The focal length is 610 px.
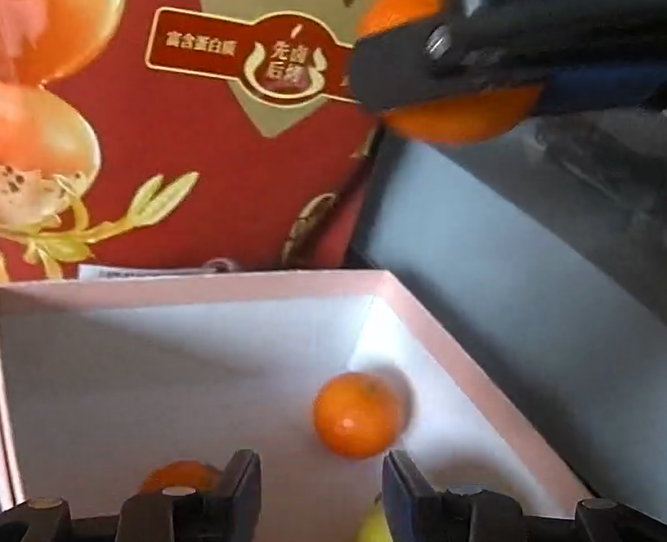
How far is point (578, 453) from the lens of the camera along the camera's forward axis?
26.8 centimetres

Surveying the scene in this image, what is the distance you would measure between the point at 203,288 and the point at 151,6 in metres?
0.12

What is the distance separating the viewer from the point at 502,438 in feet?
0.83

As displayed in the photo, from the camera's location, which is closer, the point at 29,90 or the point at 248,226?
the point at 29,90

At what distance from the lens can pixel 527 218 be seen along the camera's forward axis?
0.29 meters

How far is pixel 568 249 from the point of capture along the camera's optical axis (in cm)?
27.3

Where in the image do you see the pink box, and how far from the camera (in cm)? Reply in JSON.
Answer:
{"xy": [186, 301], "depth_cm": 25.9}

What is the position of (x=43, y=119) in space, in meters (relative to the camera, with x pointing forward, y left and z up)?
(0.222, 0.116, 0.063)

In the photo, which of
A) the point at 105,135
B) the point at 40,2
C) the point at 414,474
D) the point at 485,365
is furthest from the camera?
the point at 485,365

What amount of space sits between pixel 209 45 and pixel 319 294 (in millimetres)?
130

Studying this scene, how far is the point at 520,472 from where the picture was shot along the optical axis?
0.24 metres

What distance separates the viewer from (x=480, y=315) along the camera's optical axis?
318 mm

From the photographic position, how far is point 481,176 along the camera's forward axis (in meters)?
0.32

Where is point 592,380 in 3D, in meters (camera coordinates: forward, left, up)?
(0.264, -0.121, -0.049)

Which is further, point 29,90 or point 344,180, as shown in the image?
point 344,180

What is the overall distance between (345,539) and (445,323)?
140 millimetres

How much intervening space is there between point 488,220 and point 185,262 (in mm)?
154

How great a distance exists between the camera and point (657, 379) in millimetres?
236

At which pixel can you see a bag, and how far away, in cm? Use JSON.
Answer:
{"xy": [154, 23], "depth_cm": 22.0}
